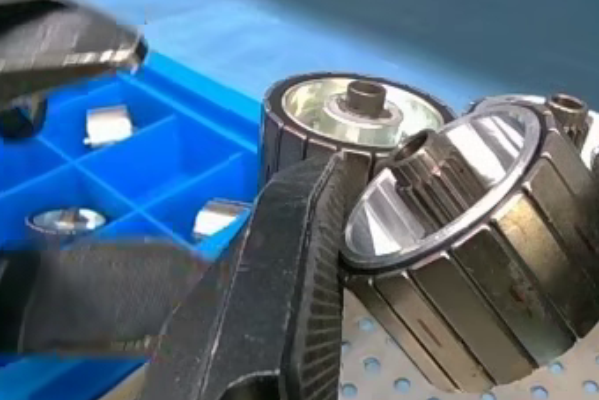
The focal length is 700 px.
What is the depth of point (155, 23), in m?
0.53
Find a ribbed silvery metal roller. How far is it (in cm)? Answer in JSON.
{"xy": [481, 237], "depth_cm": 8.3}
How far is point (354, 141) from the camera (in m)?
0.13
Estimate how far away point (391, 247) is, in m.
0.09
